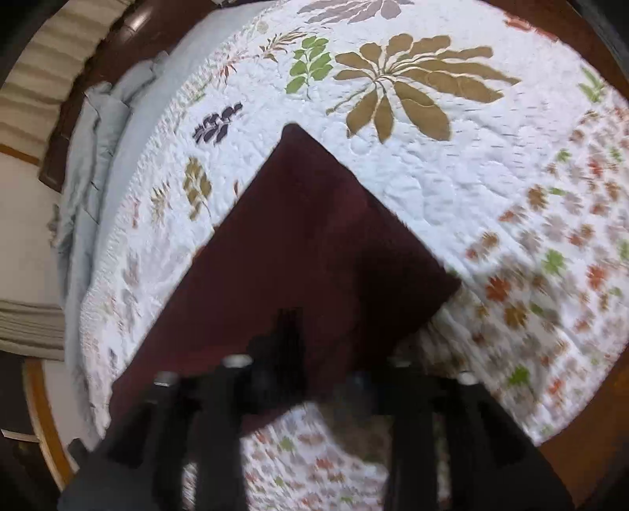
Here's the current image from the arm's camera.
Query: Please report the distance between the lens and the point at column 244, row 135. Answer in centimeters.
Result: 21.9
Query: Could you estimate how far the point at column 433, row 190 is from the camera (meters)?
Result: 0.121
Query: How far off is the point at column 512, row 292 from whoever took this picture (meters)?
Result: 0.091
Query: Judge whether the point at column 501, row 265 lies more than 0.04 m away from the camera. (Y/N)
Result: Y
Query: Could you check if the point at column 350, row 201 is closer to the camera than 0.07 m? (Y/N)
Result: N
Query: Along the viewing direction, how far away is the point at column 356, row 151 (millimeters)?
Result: 149
